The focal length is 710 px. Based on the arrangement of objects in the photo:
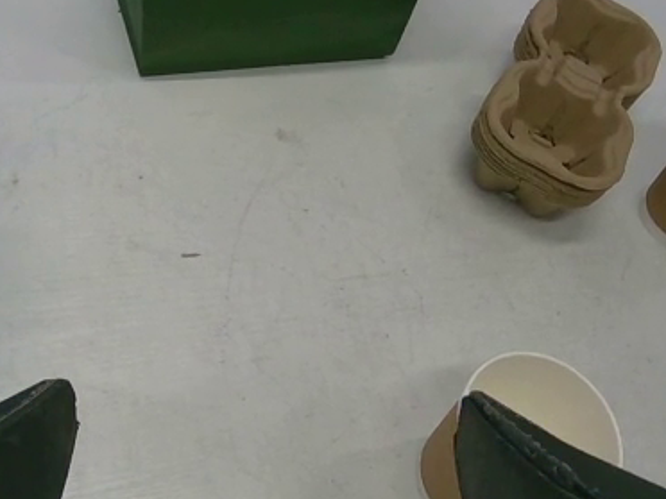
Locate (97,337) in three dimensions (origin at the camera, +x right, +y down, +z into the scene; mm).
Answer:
(-140, 52, 409)

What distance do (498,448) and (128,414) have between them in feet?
1.030

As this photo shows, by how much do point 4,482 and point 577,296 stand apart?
473 mm

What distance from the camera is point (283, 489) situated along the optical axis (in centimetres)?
38.8

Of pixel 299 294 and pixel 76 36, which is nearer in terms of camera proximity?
pixel 299 294

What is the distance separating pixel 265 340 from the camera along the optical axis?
1.431ft

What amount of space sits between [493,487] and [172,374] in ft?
1.036

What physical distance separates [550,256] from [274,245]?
0.208m

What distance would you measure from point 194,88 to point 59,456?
432 mm

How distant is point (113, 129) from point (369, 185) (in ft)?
0.613

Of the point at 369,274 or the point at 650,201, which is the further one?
the point at 650,201

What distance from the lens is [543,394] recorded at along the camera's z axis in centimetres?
38.2

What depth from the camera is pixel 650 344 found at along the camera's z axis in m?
0.513

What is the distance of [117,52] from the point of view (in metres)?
0.534

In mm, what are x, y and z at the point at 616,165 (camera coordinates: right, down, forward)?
(195, -57, 505)

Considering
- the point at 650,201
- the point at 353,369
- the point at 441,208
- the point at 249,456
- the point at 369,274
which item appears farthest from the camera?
the point at 650,201

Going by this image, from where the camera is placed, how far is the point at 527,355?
369 mm

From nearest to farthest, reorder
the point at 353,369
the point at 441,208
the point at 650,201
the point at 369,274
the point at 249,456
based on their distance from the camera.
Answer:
the point at 249,456 < the point at 353,369 < the point at 369,274 < the point at 441,208 < the point at 650,201

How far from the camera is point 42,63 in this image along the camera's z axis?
51.1 cm

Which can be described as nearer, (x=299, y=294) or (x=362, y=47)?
(x=299, y=294)

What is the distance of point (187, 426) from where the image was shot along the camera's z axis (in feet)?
1.291

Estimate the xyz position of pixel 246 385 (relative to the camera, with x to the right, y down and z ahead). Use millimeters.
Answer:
(-52, 82, 417)

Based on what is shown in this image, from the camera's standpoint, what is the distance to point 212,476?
382mm
